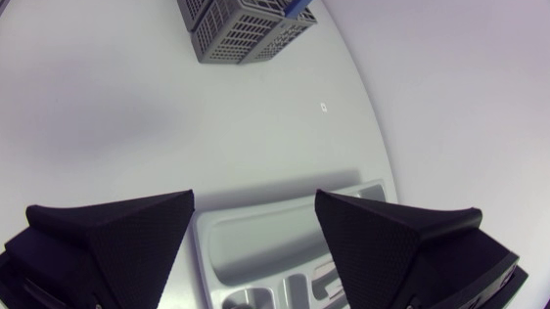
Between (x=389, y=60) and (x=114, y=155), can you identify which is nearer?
(x=114, y=155)

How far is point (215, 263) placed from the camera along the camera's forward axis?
0.740 ft

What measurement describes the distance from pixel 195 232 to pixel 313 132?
0.27 m

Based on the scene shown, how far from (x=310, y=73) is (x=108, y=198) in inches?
16.73

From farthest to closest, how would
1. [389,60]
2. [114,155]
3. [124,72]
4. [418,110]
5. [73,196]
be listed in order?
[389,60], [418,110], [124,72], [114,155], [73,196]

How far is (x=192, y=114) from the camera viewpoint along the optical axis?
0.843ft

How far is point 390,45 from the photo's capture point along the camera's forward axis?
0.54 metres

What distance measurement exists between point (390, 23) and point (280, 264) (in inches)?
26.99

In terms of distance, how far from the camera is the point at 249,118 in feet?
1.02

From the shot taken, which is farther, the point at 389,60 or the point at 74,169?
the point at 389,60

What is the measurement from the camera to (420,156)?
0.53 meters

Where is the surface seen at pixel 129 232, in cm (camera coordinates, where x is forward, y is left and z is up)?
(5.3, 4.2, -2.4)

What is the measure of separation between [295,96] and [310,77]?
8.6 cm

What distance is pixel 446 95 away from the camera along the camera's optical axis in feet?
1.46

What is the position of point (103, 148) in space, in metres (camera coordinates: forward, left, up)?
(0.180, 0.176, 0.003)

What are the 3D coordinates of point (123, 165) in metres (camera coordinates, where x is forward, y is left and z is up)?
(0.191, 0.154, -0.014)

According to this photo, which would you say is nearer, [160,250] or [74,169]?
[160,250]

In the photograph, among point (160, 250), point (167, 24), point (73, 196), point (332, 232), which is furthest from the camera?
point (167, 24)

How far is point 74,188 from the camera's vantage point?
151 mm

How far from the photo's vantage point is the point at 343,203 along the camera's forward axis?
0.08 m

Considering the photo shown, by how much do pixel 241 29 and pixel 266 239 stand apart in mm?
264

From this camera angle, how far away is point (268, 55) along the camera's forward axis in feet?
1.10

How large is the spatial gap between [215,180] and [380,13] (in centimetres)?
68.5
